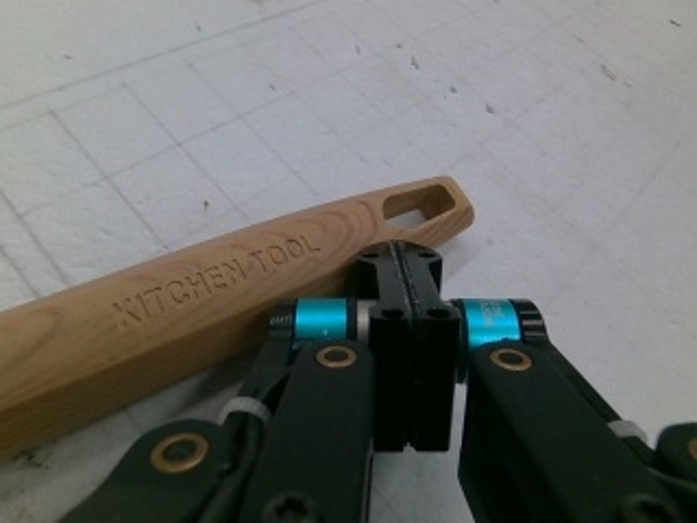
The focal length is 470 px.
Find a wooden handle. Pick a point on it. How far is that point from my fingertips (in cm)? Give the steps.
Where the fingertips would meet: at (389, 292), depth ≈ 11.4 cm
Wooden handle: at (1, 384), depth ≈ 7.1 cm
Ahead = object depth - fingertip depth = 7.1 - 11.4 = -4.3 cm
Right of the fingertips ≈ -6.2 cm
Down from the fingertips ≈ 1.1 cm
Total distance = √(ahead² + right² + down²) = √((-4.3)² + (-6.2)² + 1.1²) = 7.6 cm
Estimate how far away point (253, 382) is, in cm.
6.9
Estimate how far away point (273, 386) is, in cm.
6.8
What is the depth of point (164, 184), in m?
0.116
